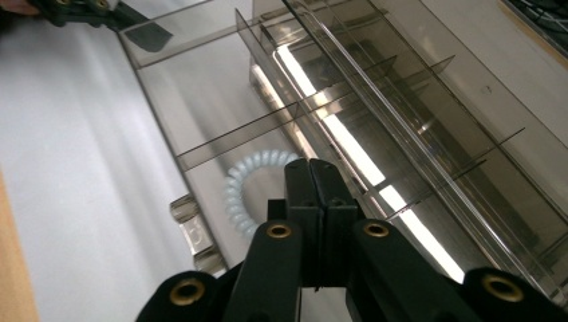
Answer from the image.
How far from the camera would you say the pulled-out drawer @ (201, 137) is in centimetres?
22.9 cm

camera to the handle @ (194, 232) distance pls
Answer in centimetres.
12.3 cm

Going by depth from the camera, is the spot at (398, 266) the nearer one relative to the spot at (55, 101)?
yes

Say whether the spot at (221, 82) sits closer to the lens than the spot at (55, 213) does.
no

What's the range from the camera to the spot at (47, 154) in centimetres?
20.8 cm

Report the depth value at the spot at (114, 161). Answer in centimetres.
21.3 cm

how far between the handle @ (194, 232) and the spot at (81, 40)
Answer in centimetres.
23.0 cm

